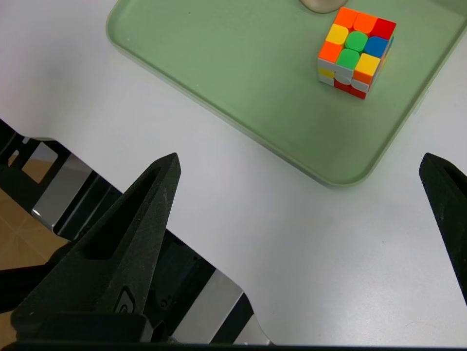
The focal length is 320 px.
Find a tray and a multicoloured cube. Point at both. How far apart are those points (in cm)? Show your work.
Tray: at (231, 48), depth ≈ 37.6 cm
Multicoloured cube: at (358, 39), depth ≈ 29.1 cm
Difference in the image plane ≈ 13.1 cm
Depth difference = 37.6 - 29.1 = 8.5 cm
Distance = √(difference in the image plane² + depth difference²) = √(13.1² + 8.5²) = 15.6 cm
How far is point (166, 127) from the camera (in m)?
0.380
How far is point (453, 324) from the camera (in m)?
0.297
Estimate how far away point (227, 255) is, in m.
0.346
